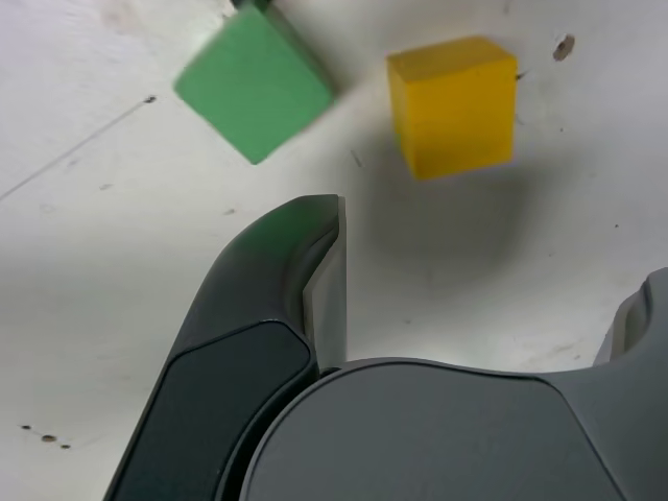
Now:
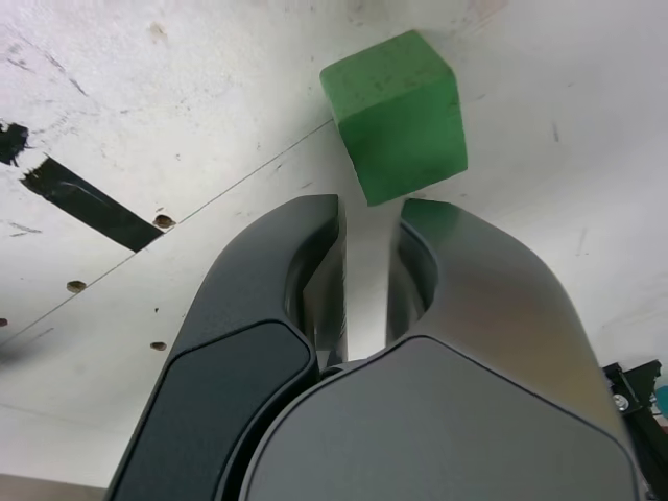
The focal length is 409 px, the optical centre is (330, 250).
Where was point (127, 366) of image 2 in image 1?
out of view
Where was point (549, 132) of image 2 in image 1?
[352, 164]
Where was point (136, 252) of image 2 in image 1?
out of view
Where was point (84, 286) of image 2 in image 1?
out of view
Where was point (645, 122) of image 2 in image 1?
hidden
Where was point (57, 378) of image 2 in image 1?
out of view
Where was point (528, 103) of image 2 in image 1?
[320, 134]
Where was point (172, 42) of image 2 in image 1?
out of view
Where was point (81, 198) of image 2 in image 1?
out of view
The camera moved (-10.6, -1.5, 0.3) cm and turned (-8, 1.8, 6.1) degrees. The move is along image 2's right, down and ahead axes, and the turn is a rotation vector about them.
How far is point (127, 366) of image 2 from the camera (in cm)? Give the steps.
In image 1: out of view, so can't triangulate
Depth by eye ≈ 26.5 cm
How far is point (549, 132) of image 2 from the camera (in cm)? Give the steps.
In image 1: (352, 164)
Lens distortion: small
Without the rotation = (352, 164) rotated by (8, -1.8, -6.1) degrees = (327, 101)
Shift in x = 327 − 549 = -222 px
Pixels from centre = 327 − 330 = -3 px
Depth = (focal length × move right − pixels from centre × move ahead) / shift = (409 × (-10.6) − (-3) × 0.3) / (-222) = (-4335.4 − (-0.9)) / (-222) = -4334.5 / (-222) = 19.5 cm
